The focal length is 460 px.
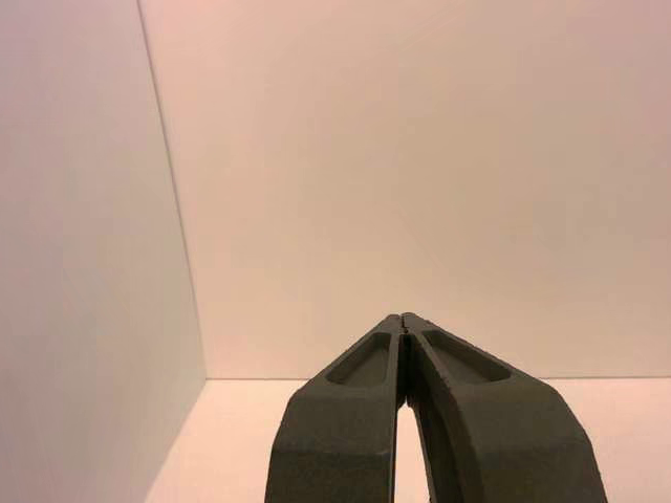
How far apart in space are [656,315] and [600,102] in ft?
1.036

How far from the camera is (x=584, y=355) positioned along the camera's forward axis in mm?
634

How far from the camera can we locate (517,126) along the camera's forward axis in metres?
0.515

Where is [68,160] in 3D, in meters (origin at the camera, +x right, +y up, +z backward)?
(-0.242, 0.083, -0.432)

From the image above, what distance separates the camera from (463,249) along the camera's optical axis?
1.912 feet

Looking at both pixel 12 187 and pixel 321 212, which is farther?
pixel 321 212

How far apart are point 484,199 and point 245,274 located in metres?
0.332

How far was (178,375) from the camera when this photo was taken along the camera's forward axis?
0.620 m

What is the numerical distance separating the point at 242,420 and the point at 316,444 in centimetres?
61.6

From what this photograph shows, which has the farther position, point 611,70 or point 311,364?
point 311,364

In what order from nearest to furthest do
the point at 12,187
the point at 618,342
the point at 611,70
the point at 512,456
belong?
the point at 512,456
the point at 12,187
the point at 611,70
the point at 618,342

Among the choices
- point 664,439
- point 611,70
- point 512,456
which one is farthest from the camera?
point 664,439

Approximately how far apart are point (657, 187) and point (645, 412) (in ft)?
1.019

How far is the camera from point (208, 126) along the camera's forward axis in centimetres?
56.4

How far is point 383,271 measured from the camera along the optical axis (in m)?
0.608

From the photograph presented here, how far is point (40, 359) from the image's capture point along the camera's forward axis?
15.90 inches

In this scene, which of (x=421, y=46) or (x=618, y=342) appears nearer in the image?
(x=421, y=46)

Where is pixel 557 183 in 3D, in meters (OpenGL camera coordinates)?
(0.272, 0.083, -0.536)

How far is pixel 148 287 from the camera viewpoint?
1.813 ft

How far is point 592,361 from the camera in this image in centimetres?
63.6

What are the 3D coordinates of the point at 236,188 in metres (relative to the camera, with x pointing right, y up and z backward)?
(-0.124, 0.080, -0.589)

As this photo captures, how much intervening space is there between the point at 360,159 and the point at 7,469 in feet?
1.451

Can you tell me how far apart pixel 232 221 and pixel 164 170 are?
103 mm
